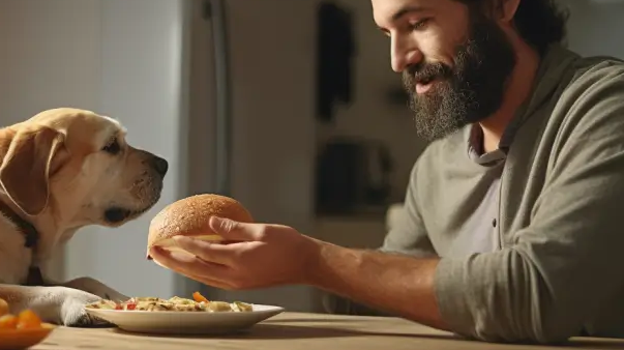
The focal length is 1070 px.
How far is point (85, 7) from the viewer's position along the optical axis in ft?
14.1

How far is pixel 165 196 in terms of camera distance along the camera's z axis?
13.0ft

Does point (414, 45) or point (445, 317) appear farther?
point (414, 45)

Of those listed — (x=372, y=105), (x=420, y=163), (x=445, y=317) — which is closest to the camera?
(x=445, y=317)

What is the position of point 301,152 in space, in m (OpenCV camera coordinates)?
(-0.05, -0.10, 4.71)

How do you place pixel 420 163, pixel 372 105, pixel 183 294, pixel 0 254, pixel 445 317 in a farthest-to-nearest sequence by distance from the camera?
1. pixel 372 105
2. pixel 183 294
3. pixel 420 163
4. pixel 0 254
5. pixel 445 317

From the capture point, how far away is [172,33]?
13.2ft

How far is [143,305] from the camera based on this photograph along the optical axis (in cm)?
147

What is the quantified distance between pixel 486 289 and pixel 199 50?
2.87 metres

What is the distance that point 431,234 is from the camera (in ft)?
6.68

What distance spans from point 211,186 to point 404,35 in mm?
2368

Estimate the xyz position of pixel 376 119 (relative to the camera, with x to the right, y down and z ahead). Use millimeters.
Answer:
(352, -305, 5910)

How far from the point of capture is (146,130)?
4.06 meters

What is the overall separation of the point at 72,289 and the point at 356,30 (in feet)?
13.8

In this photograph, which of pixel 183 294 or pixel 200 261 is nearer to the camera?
pixel 200 261

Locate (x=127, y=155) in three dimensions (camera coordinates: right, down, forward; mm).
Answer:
(-360, -37, 2077)

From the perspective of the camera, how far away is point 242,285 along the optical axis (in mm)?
1385

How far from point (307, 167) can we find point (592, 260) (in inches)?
135

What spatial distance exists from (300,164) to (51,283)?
283 cm

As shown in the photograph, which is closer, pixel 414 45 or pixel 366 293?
pixel 366 293

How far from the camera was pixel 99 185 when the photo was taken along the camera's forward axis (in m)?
2.00

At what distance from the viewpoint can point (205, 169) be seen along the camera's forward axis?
13.4ft

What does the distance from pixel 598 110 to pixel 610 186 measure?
14 centimetres
